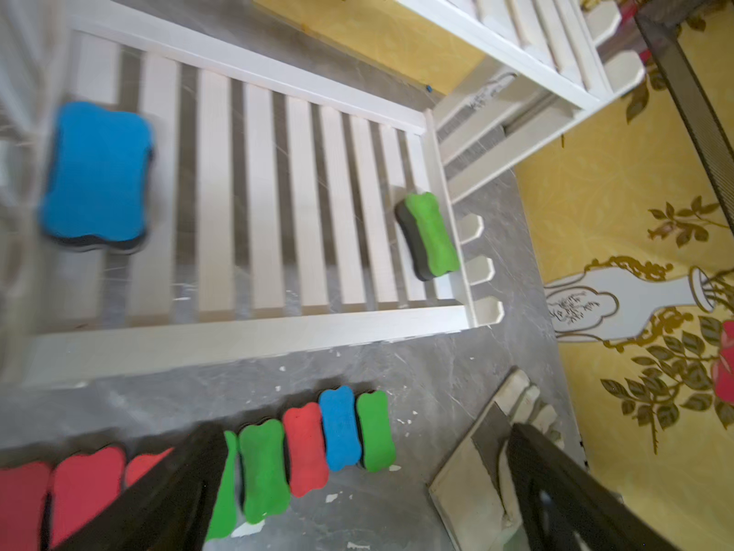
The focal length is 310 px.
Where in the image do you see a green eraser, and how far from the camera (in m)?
(429, 236), 0.256 m

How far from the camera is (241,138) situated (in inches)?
9.03

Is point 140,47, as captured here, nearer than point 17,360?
No

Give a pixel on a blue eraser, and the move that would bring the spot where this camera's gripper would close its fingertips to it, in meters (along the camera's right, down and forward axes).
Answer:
(95, 177), offset (-0.131, -0.093, 0.050)

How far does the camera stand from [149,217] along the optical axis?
0.556 feet

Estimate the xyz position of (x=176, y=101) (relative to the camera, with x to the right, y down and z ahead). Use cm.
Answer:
(-12.5, -10.7, 19.6)

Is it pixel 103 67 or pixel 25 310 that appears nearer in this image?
pixel 25 310

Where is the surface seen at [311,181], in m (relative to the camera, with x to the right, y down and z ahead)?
(-0.043, -0.068, 0.234)

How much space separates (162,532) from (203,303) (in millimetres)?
115

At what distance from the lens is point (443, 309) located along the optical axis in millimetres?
258

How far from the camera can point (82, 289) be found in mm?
147

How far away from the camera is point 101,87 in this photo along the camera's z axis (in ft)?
0.567

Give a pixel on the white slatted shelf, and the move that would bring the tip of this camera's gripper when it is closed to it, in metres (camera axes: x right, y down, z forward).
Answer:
(253,338), offset (-0.063, -0.015, 0.078)

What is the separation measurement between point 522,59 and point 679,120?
59.5 cm

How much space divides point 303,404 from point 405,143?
0.887 ft

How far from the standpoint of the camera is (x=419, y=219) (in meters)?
0.256

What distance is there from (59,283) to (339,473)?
28.3 cm

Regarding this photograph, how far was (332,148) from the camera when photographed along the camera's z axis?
0.831 feet

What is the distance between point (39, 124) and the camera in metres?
0.139

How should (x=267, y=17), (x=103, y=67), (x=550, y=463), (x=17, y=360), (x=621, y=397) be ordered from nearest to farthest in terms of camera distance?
(x=550, y=463)
(x=17, y=360)
(x=103, y=67)
(x=267, y=17)
(x=621, y=397)
